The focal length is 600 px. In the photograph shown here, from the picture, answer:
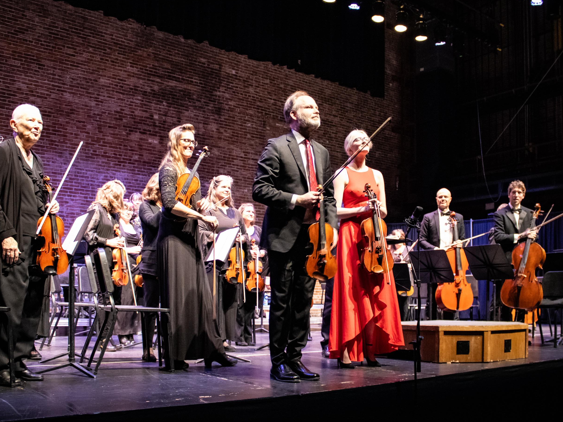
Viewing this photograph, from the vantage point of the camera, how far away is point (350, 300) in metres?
3.96

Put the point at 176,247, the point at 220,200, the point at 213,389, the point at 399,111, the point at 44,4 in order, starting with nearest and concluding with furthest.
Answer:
the point at 213,389
the point at 176,247
the point at 220,200
the point at 44,4
the point at 399,111

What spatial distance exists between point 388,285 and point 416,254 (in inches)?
64.7

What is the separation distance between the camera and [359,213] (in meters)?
3.96

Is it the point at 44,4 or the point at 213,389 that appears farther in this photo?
the point at 44,4

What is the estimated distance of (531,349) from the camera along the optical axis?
18.0 ft

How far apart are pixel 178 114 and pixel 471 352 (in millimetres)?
7943

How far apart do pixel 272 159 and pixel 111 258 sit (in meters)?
2.39

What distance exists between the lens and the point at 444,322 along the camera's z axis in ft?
15.7

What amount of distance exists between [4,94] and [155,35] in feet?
9.55

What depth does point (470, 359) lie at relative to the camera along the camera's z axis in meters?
4.33

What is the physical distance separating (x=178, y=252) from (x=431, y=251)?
277cm

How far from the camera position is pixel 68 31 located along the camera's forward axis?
9.77 meters

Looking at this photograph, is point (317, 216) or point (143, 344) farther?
point (143, 344)

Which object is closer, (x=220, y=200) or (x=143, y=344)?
(x=143, y=344)

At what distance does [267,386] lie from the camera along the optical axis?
3.11 meters

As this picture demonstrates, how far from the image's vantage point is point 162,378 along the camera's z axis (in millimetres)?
3449

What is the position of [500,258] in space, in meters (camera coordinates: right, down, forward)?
(2.09, 0.46, 5.72)

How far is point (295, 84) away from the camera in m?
12.9

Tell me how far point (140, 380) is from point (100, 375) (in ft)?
1.26

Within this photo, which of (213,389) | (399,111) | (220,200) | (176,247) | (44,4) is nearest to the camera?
(213,389)

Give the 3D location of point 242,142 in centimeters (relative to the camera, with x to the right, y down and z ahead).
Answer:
(-78, -137, 1195)

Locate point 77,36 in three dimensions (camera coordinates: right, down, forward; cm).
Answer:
(-336, -288, 987)
